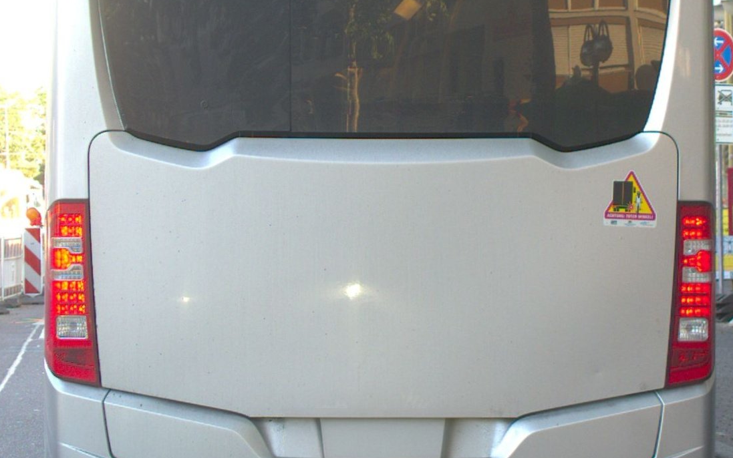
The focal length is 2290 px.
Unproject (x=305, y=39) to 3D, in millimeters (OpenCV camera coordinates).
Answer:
(-217, -672, 8143)

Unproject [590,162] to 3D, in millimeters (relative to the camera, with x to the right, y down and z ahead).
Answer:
(799, -237, 8225)

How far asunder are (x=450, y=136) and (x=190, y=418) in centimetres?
137

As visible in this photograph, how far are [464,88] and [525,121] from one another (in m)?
0.25

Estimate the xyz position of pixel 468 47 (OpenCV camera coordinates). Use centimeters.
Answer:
(37, -65, 822)

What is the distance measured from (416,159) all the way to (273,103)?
55cm

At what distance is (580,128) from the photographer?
823 cm

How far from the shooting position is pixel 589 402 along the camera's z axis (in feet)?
27.1

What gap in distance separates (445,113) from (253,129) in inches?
27.1

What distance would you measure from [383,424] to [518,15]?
5.03 feet

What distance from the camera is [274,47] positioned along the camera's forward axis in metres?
8.14

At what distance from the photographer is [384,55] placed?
8175 millimetres

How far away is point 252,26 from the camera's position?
819cm

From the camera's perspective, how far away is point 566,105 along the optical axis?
8.32 m

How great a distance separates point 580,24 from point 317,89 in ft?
3.21

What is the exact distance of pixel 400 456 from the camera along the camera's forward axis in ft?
27.0

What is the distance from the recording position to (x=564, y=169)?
8.19m

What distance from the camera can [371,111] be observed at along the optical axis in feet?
26.9
